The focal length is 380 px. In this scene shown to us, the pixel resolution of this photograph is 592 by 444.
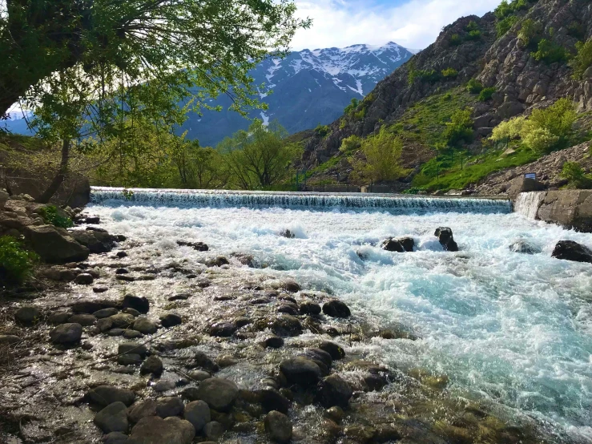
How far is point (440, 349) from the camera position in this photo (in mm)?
7078

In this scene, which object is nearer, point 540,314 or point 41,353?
point 41,353

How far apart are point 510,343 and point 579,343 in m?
1.49

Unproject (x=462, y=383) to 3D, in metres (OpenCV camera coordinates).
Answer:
(2.60, 2.52, 5.94)

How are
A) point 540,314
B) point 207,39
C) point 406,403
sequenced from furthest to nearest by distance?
point 540,314, point 207,39, point 406,403

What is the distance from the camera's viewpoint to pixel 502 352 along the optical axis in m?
7.12

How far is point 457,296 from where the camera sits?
34.5 ft

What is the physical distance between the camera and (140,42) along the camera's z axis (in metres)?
6.26

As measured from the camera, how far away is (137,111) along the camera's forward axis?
6.82 metres

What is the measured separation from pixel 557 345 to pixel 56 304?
401 inches

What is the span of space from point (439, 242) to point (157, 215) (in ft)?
52.0

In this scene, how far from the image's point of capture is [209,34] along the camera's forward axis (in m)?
6.66

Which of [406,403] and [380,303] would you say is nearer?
[406,403]

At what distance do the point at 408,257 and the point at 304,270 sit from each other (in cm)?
499

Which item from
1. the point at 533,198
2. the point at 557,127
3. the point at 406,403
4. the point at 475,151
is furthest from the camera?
the point at 475,151

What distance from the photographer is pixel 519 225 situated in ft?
75.5

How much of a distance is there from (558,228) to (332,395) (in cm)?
2145

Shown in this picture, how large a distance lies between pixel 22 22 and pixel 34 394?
442 centimetres

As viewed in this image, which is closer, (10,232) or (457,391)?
(457,391)

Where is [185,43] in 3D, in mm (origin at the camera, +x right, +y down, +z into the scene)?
(-1915, -3088, 6590)

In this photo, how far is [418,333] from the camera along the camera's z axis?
7.86m

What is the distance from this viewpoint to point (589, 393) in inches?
232

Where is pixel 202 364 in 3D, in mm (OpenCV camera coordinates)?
(-1452, 2204, 5895)
